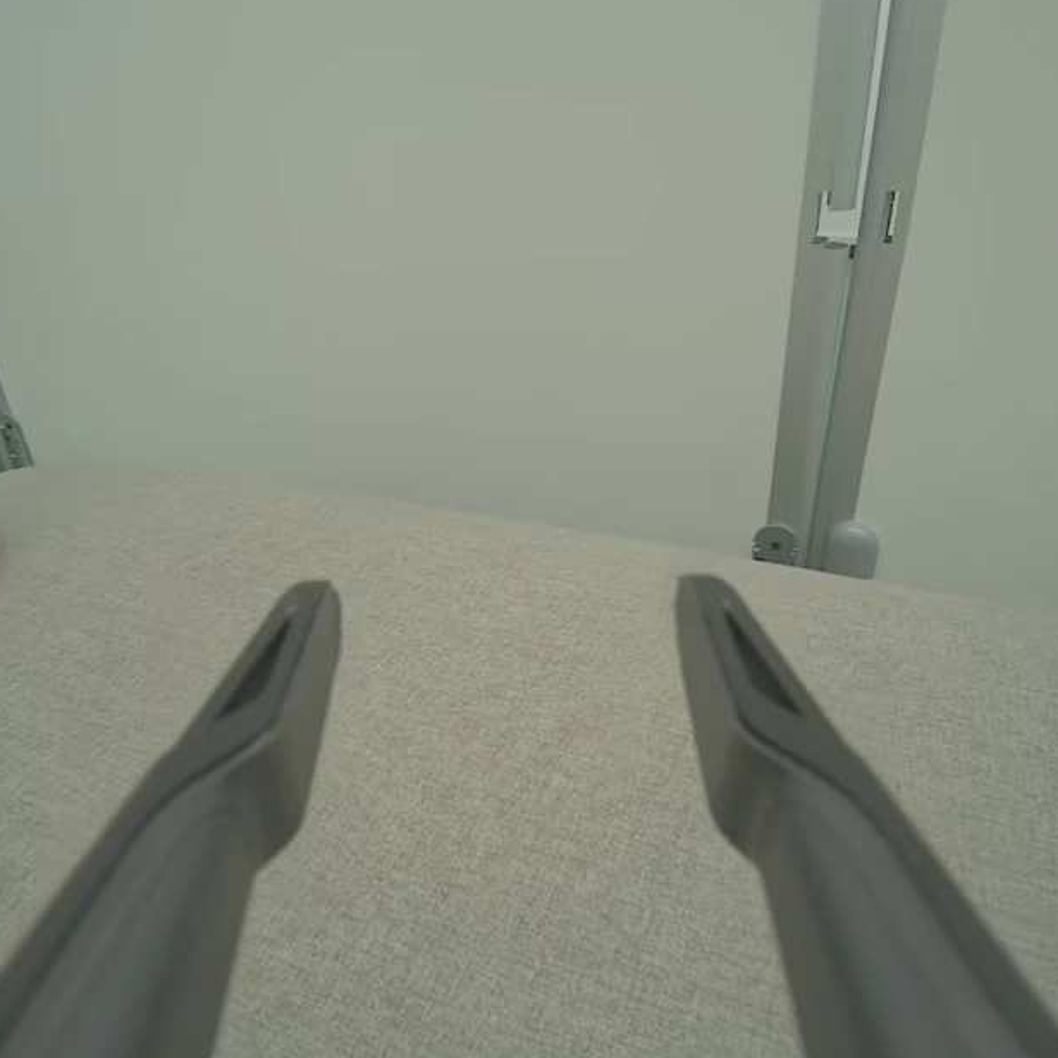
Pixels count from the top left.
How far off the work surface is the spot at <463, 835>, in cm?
Its height is 0.0 centimetres.

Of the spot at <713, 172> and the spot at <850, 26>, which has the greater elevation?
It's the spot at <850, 26>.

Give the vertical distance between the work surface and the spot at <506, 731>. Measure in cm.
It's 0.0 centimetres up.

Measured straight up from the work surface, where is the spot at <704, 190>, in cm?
It's 14.0 centimetres up.

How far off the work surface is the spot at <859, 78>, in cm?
It's 21.0 centimetres up.

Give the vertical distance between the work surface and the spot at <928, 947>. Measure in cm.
Its height is 16.3 centimetres.

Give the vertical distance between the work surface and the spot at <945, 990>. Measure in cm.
It's 16.3 centimetres up.

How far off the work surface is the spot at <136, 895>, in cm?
It's 16.7 centimetres up.

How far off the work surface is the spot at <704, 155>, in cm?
It's 16.4 centimetres up.

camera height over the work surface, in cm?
The camera is at 22.2 centimetres.

